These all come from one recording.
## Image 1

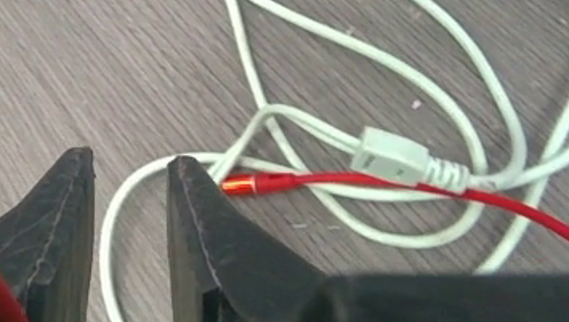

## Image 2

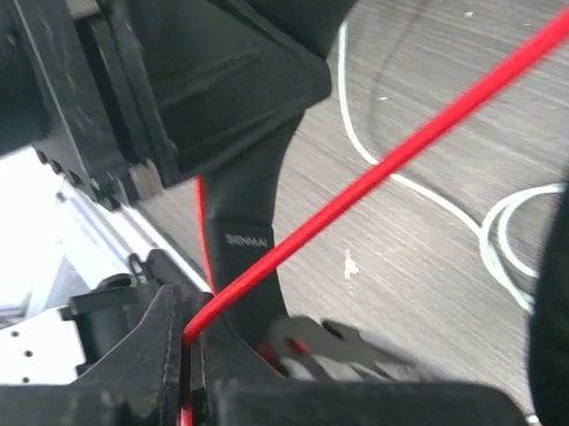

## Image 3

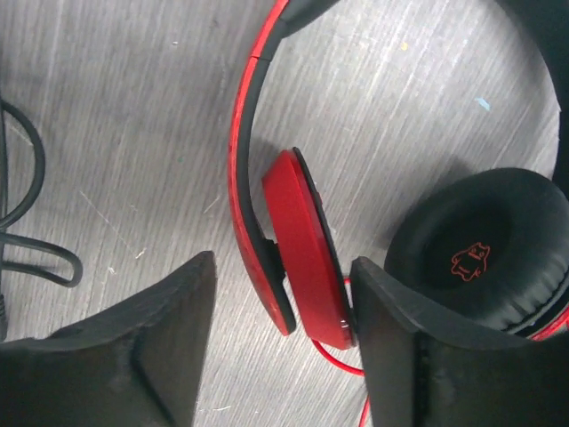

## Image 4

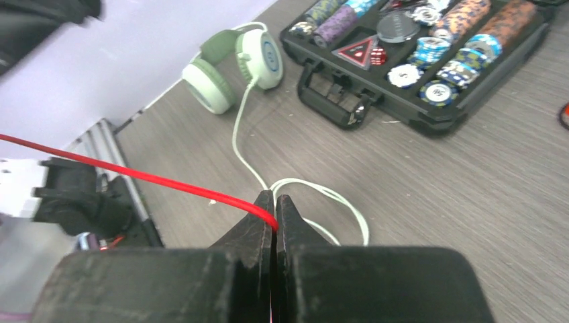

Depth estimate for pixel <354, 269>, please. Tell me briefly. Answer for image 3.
Somewhere near 0.135 metres.
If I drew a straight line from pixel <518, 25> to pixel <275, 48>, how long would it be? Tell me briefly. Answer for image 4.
It's about 0.345 metres.
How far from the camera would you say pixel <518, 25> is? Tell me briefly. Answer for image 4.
The camera is 0.350 metres from pixel <518, 25>.
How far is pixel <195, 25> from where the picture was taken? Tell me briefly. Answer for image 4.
It's 0.680 metres away.
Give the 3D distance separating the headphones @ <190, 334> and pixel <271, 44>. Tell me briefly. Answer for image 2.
My estimate is 0.098 metres.
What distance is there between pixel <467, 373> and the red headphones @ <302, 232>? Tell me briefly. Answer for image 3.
I get 0.094 metres.
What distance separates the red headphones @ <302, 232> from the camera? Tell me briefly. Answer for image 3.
About 0.143 metres from the camera.
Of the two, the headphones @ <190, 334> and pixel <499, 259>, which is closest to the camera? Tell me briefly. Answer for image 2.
The headphones @ <190, 334>, I think.
